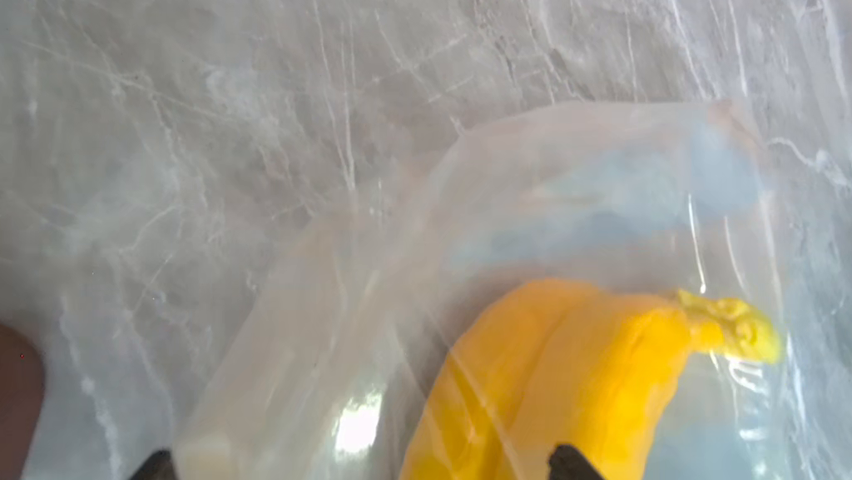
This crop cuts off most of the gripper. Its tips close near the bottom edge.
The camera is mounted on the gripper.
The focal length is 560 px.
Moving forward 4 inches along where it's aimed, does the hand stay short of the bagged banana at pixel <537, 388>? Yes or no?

No.

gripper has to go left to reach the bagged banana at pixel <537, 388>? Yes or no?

No.

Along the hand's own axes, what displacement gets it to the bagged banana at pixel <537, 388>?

1.8 inches right, 1.4 inches down, 2.0 inches forward.

